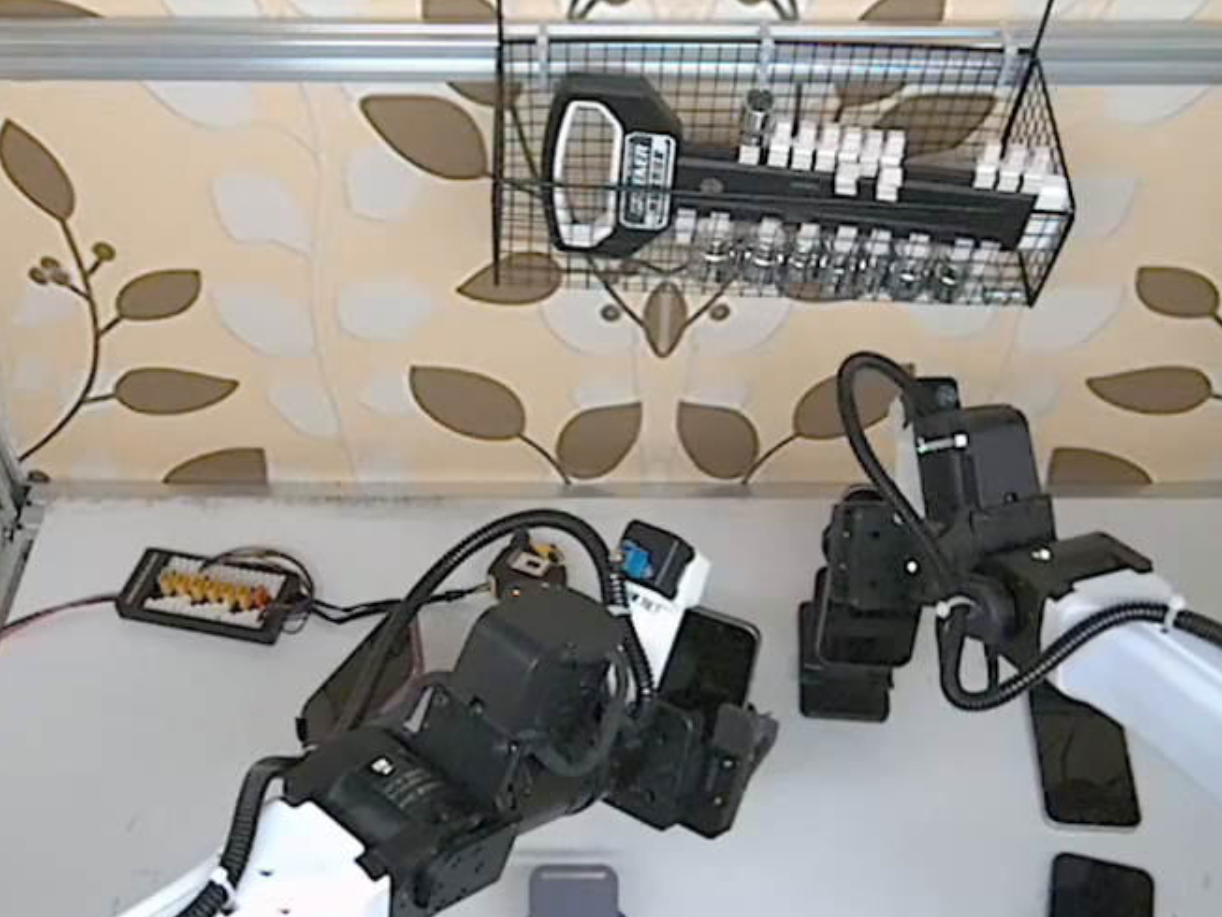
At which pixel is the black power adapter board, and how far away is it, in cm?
(247, 592), 113.5 cm
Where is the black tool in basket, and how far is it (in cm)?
(622, 173), 85.9 cm
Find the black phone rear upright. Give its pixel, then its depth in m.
(831, 588), 0.921 m
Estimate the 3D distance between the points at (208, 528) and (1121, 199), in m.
0.797
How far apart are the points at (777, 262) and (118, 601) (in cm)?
60.2
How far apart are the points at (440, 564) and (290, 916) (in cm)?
25.3
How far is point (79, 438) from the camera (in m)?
1.226
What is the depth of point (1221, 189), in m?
1.032
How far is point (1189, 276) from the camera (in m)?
1.092
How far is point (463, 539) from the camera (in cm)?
72.4
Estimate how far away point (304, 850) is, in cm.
54.4
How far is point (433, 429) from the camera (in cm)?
121.6
